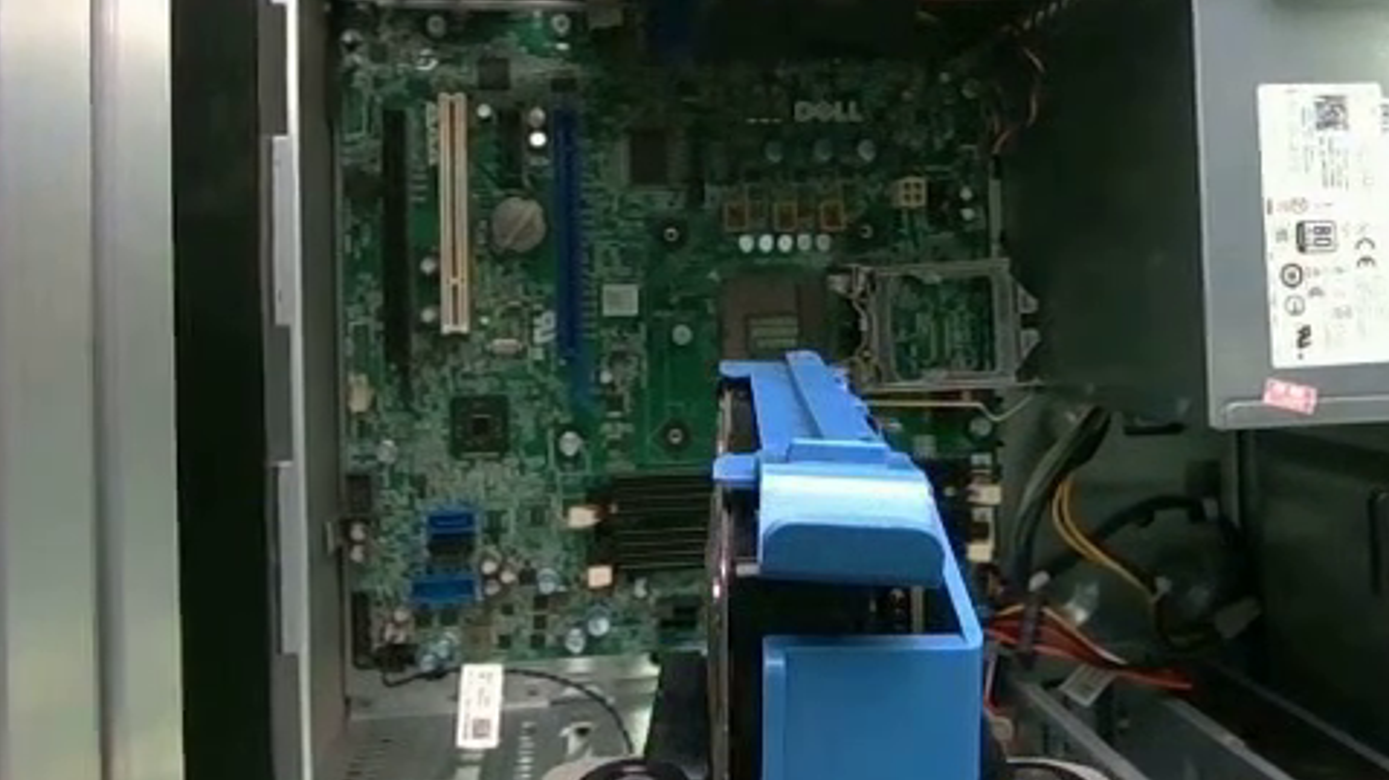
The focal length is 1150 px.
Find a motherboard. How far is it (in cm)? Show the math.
Location: (587, 216)
Edge pixels: (345, 336), (1023, 331)
Size in the image = sqrt((1023 - 345)^2 + (336 - 331)^2) = 678 px
True size ≈ 24.8 cm
Distance from the camera = focal length * true size / size in the image = 1150 * 24.8 / 678 = 42.1 cm
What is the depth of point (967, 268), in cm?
43.6
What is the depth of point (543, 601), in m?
0.421
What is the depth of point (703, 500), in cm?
42.6
